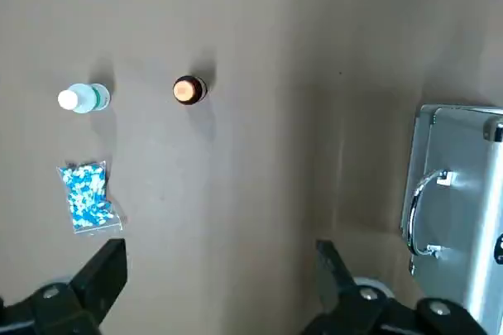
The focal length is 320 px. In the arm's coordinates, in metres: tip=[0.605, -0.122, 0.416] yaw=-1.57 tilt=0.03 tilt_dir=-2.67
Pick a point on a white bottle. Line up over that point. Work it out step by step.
White bottle: pixel (81, 98)
Going straight down, the gripper lands at: (236, 134)
Error right in the image ≈ -0.227 m
Error up in the image ≈ 0.065 m
Image right, in the arm's axes = (cos(yaw), sin(yaw)) = (cos(-1.57), sin(-1.57)) = (0.001, -1.000)
Image up, in the arm's axes = (-sin(yaw), cos(yaw)) = (1.000, 0.001)
Move = error right × image right + error up × image up = -0.227 × (0.001, -1.000) + 0.065 × (1.000, 0.001) = (0.065, 0.227) m
New position = tip + move = (0.605, -0.122) + (0.065, 0.227) = (0.670, 0.105) m
Distance to move = √(0.065² + 0.227²) = 0.236 m
Lined up before the move (within 0.02 m)? 0.236 ≥ 0.02, so no
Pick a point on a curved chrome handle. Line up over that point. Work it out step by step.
Curved chrome handle: pixel (441, 175)
Going straight down, the gripper lands at: (236, 134)
Error right in the image ≈ 0.251 m
Error up in the image ≈ -0.027 m
Image right, in the arm's axes = (cos(yaw), sin(yaw)) = (cos(-1.57), sin(-1.57)) = (0.001, -1.000)
Image up, in the arm's axes = (-sin(yaw), cos(yaw)) = (1.000, 0.001)
Move = error right × image right + error up × image up = 0.251 × (0.001, -1.000) + (-0.027) × (1.000, 0.001) = (-0.027, -0.251) m
New position = tip + move = (0.605, -0.122) + (-0.027, -0.251) = (0.578, -0.373) m
Distance to move = √((-0.027)² + (-0.251)²) = 0.252 m
Lined up before the move (within 0.02 m)? 0.252 ≥ 0.02, so no
